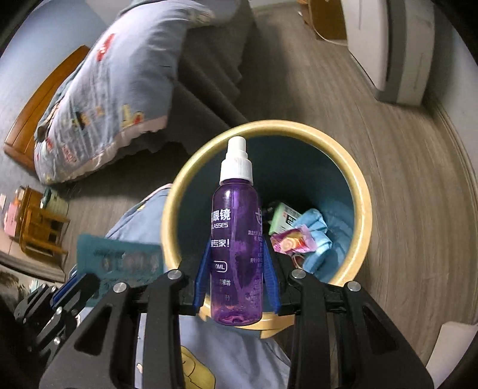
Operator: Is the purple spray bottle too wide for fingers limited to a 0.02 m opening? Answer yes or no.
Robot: Yes.
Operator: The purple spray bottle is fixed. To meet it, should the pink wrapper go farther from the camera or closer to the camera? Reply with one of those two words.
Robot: Closer.
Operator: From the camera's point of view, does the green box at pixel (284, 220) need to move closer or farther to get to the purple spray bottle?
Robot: Closer.
